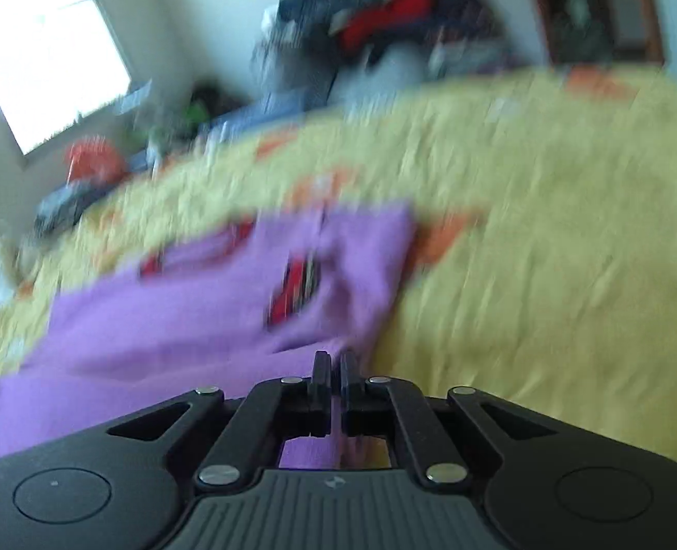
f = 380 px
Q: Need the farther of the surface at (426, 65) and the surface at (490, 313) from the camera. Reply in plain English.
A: That's the surface at (426, 65).
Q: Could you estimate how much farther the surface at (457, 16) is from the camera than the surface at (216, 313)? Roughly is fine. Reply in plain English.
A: Looks like 51 in.
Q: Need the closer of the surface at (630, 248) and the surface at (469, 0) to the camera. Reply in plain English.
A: The surface at (630, 248) is nearer.
